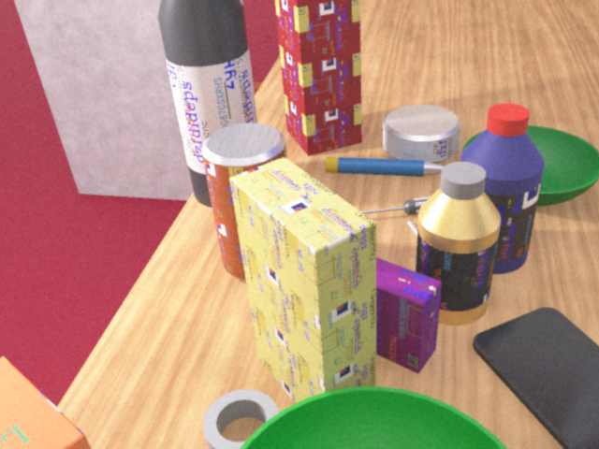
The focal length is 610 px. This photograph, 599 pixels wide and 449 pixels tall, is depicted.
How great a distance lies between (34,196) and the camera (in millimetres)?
2444

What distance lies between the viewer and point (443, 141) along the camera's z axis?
0.65 meters

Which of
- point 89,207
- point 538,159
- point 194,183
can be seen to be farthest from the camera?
point 89,207

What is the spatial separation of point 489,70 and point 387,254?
435 millimetres

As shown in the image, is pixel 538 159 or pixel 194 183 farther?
pixel 194 183

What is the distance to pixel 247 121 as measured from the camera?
0.58 meters

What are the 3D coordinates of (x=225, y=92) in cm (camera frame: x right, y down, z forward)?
(-6.7, -11.9, 55.1)

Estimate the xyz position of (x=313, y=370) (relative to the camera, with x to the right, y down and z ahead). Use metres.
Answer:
(0.008, 0.088, 0.368)

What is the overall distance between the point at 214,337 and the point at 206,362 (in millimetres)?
26

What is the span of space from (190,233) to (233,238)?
0.349 ft

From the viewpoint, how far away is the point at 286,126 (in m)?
0.74

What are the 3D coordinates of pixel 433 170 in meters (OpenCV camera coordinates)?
(0.139, -0.056, 0.634)

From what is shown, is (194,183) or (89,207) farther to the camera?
(89,207)

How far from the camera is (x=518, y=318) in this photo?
0.46 m

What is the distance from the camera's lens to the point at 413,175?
640 millimetres

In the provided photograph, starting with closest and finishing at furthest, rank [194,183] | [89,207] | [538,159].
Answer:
[538,159]
[194,183]
[89,207]

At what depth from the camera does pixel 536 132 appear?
0.64 meters

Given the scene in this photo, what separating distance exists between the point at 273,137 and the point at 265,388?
0.623 ft

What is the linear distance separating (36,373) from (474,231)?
157.6 cm

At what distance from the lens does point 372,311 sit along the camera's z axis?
0.35 meters

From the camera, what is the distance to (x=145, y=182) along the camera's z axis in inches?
91.69

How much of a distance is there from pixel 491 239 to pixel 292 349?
0.16 meters
